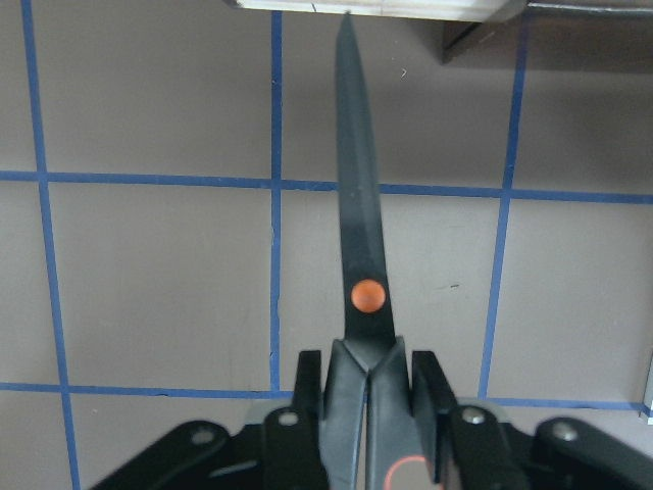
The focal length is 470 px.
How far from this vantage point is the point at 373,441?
0.14 m

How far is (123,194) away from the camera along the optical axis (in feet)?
1.60

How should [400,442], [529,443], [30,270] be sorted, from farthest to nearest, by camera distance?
1. [30,270]
2. [400,442]
3. [529,443]

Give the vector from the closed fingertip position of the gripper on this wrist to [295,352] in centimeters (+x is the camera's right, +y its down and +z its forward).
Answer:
(-5.1, 6.2, 36.0)

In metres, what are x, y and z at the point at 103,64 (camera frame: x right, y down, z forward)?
(-0.223, -0.175, 0.461)

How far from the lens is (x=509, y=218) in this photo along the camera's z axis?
49.5 cm

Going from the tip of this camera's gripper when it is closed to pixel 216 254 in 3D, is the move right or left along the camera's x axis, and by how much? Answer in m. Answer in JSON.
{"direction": "left", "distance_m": 0.133}

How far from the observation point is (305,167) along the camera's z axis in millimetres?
483

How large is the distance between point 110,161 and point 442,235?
350 millimetres

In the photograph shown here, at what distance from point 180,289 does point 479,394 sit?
13.84 inches

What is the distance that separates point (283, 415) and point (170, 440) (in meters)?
0.03

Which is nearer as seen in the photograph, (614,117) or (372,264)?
(372,264)

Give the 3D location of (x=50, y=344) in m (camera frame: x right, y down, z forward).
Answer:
(-0.311, 0.112, 0.521)

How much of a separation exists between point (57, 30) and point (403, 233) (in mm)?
396

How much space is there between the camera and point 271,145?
479mm

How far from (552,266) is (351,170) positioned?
1.383 feet

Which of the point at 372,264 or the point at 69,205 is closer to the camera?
the point at 372,264

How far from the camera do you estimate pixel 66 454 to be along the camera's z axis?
54.7 cm

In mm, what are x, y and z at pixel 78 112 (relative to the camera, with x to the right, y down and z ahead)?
(-253, -131, 471)

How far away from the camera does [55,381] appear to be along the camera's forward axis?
0.53 meters

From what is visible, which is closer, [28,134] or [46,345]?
[28,134]

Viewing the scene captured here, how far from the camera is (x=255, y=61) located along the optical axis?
1.515ft

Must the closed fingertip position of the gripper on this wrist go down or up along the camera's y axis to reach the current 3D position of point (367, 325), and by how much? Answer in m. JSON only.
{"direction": "up", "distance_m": 0.033}

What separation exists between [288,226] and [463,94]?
0.22 m

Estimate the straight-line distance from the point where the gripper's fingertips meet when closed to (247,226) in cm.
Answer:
35.7

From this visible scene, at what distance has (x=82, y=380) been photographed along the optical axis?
1.737ft

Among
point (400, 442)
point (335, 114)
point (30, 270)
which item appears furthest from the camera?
point (30, 270)
